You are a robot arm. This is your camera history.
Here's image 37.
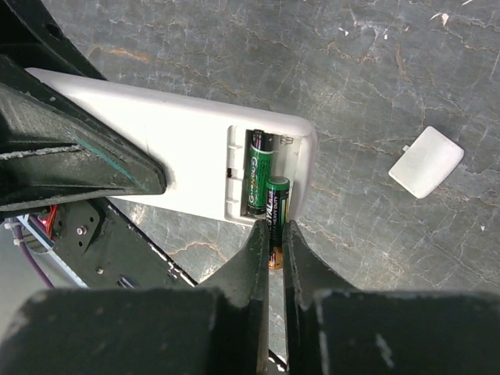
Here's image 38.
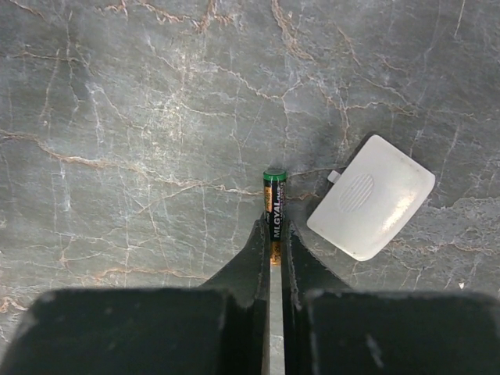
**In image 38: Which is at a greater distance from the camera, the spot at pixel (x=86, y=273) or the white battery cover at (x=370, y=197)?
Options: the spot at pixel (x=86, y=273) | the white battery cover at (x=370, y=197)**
the spot at pixel (x=86, y=273)

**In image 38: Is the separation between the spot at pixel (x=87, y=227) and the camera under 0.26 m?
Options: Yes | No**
Yes

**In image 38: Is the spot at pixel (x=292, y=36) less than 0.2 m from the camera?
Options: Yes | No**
Yes

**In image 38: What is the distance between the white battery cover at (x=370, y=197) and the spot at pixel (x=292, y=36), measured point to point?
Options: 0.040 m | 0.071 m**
0.071 m

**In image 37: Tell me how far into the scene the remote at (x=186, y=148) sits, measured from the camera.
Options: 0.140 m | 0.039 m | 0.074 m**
0.140 m

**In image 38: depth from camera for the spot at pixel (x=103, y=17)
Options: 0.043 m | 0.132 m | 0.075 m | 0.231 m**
0.132 m

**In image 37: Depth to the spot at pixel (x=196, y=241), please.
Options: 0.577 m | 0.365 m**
0.365 m

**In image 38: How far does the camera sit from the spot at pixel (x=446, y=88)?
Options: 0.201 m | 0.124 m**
0.124 m

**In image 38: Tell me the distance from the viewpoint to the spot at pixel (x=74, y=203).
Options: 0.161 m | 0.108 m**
0.161 m

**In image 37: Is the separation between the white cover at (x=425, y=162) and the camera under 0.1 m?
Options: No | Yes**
No

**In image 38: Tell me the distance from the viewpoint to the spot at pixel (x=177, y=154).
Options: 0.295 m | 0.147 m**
0.147 m

